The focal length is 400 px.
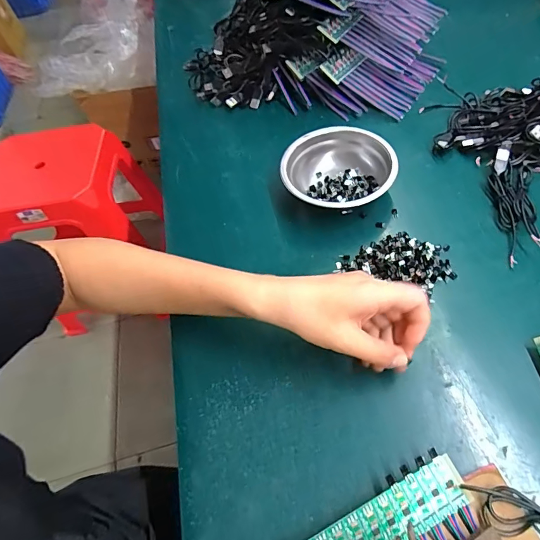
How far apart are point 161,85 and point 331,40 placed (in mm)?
301

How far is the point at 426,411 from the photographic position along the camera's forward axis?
0.313 metres

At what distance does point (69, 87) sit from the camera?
146.7 cm

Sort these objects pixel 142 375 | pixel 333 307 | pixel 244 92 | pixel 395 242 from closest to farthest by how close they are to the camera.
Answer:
pixel 333 307, pixel 395 242, pixel 244 92, pixel 142 375

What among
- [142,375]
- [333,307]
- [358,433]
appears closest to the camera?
[333,307]

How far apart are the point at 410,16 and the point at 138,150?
4.240ft

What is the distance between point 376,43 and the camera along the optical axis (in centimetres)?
55.9

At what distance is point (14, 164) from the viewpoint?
1.051 metres

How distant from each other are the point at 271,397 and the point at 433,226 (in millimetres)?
246

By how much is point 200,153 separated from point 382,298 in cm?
35.4

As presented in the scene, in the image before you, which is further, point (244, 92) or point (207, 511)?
point (244, 92)

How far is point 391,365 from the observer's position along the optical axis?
0.985 feet

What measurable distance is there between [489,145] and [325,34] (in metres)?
0.268

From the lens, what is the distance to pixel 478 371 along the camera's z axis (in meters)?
0.325

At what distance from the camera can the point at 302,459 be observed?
0.311 meters

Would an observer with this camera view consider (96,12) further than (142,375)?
Yes

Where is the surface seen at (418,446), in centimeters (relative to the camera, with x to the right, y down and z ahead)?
(11.9, 13.8, 30.0)

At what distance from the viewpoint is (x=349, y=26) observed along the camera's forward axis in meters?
0.539

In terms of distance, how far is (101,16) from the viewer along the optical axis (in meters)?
1.675

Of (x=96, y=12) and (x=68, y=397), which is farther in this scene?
(x=96, y=12)

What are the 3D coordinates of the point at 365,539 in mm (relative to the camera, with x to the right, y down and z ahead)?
(66, 178, 261)

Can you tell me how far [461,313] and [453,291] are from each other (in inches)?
0.91

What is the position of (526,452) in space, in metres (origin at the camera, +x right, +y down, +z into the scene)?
(0.201, 0.142, 0.285)
